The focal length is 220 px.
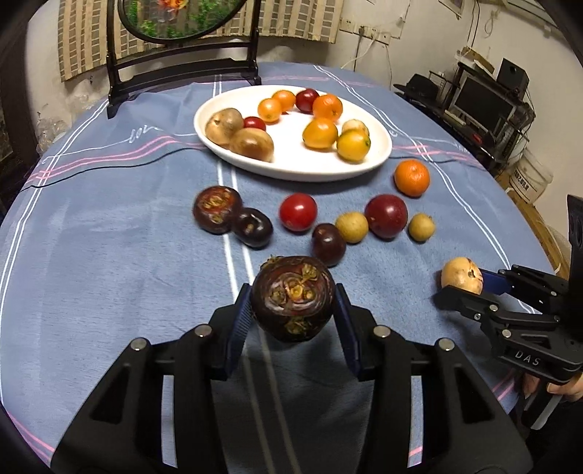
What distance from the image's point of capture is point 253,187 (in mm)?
202

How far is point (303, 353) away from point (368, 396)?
0.172 feet

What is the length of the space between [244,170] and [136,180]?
12.4 cm

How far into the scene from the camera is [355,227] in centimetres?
17.1

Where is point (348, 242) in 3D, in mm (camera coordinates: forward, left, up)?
(178, -46, -9)

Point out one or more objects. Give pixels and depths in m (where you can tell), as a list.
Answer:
- cherry tomato (298, 211): 0.170 m
- white oval plate (291, 168): 0.183 m
- round painted screen (182, 17)
- dark purple water chestnut (293, 297)
- monitor (484, 106)

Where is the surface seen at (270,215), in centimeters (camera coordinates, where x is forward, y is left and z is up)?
(19.1, 1.8, 1.3)

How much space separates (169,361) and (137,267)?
0.111 metres

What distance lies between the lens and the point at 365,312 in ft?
0.294

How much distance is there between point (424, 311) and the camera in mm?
148

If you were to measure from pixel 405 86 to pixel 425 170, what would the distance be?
1.253m

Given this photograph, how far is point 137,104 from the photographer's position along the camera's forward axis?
1.084 feet

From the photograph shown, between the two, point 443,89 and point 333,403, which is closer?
point 333,403

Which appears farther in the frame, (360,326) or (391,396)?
(360,326)

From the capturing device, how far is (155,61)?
70.8 cm

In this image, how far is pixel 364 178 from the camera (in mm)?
242

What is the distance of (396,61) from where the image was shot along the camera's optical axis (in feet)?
3.236

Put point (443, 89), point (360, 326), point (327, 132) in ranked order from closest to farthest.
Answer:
point (360, 326) < point (327, 132) < point (443, 89)
